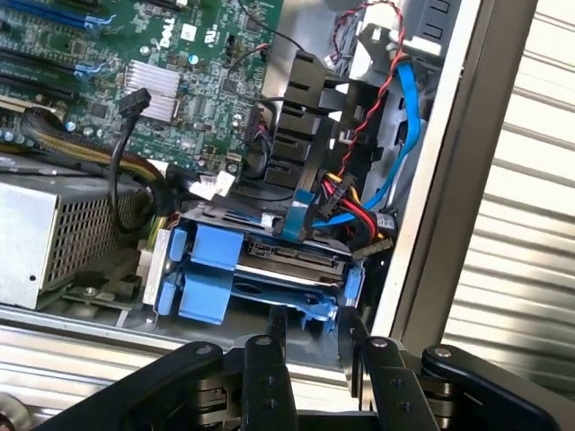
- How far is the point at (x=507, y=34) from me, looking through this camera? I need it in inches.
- ~7.7 inches
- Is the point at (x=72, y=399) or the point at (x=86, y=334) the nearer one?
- The point at (x=86, y=334)
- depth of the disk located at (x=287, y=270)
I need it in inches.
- ~8.5 inches
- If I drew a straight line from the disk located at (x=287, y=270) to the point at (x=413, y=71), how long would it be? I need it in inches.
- ~5.7 inches
